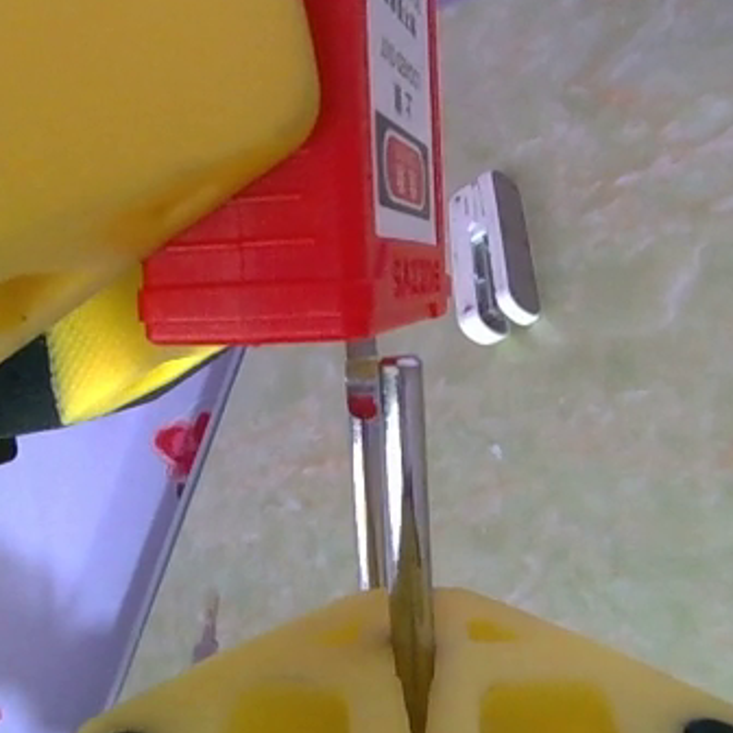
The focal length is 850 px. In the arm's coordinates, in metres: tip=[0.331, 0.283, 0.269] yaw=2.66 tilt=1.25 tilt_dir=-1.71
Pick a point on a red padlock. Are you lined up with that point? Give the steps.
Red padlock: at (328, 249)
Spot straight below the gripper: (414, 633)
Error right in the image ≈ 0.029 m, ignoring height (the point only appears left of the landing spot because of the viewpoint)
Error up in the image ≈ 0.015 m
Image right, in the arm's axes = (cos(yaw), sin(yaw)) = (cos(2.66), sin(2.66)) = (-0.886, 0.463)
Image up, in the arm's axes = (-sin(yaw), cos(yaw)) = (-0.463, -0.886)
Move = error right * image right + error up * image up = 0.029 * (-0.886, 0.463) + 0.015 * (-0.463, -0.886) = (-0.033, 0.000) m
Target = tip + move = (0.331, 0.283) + (-0.033, 0.000) = (0.298, 0.283) m
Length of the move = sqrt((-0.033)^2 + 0.000^2) = 0.033 m
Lined up (within 0.02 m)? 0.033 >= 0.02, so no
